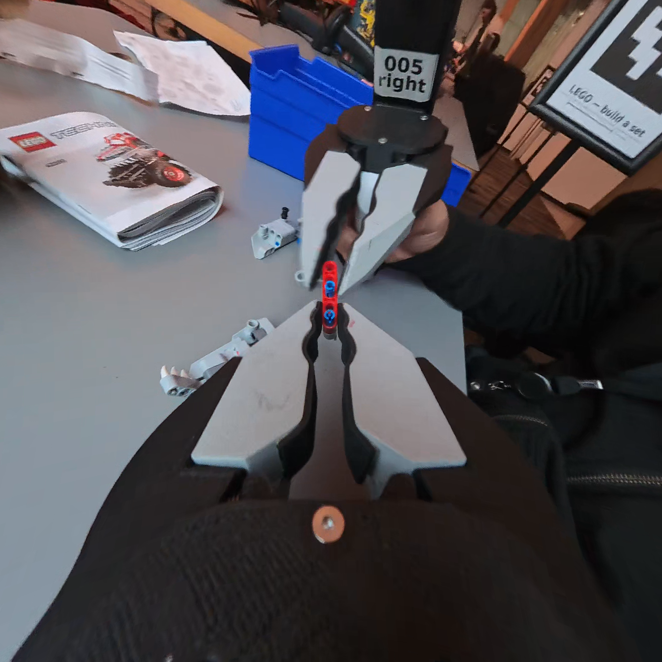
Query: Distance of pixel (362, 234) from the lens?
Result: 146 millimeters.
Query: Is pixel (613, 89) or pixel (364, 466) the nearer one?
Result: Pixel (364, 466).
Query: Give me the range from the camera to pixel (304, 198).
Result: 161 millimeters.
Query: How far back from the lens is pixel (276, 479)?
Result: 72 millimeters.
Query: Which of pixel (381, 398) and pixel (87, 557) is at the greater distance from the camera?
Result: Pixel (381, 398).
